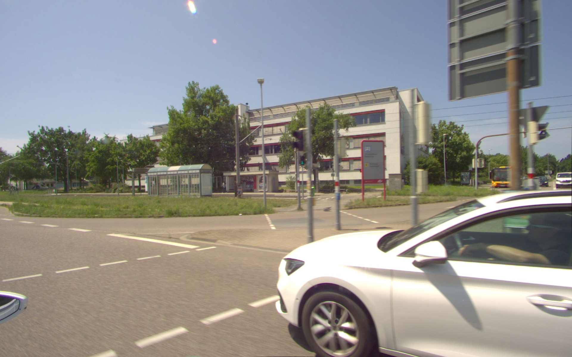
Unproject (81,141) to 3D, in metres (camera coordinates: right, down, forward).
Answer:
(-41.12, -8.18, 58.69)

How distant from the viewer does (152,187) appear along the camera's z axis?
29.3 m

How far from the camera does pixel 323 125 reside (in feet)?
108

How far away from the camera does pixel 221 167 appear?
144 ft

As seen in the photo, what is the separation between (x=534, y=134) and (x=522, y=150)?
1871mm

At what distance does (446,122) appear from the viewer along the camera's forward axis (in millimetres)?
44966

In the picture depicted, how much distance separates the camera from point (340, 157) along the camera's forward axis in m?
9.70

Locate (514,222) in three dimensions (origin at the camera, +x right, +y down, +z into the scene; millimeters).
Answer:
(1529, 253, 1964)

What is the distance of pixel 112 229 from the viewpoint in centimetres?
1102

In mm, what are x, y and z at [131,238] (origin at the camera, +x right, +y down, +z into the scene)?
(-4732, 1597, 8936)

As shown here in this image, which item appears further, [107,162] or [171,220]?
[107,162]

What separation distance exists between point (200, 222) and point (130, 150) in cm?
4438

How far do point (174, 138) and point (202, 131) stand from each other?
426 centimetres

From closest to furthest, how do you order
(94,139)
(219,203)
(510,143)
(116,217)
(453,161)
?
(510,143), (116,217), (219,203), (453,161), (94,139)

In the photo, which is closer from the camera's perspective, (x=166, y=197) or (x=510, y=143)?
(x=510, y=143)

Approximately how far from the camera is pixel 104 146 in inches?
2168

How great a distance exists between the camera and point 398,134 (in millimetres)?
40840

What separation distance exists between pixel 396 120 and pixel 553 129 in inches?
707

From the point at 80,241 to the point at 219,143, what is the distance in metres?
32.1

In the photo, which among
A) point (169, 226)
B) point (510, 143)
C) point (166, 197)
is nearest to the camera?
point (510, 143)

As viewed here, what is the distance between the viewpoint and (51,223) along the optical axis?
13.3m

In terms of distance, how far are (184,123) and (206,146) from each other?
4156 mm

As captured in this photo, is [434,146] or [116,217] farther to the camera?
[434,146]
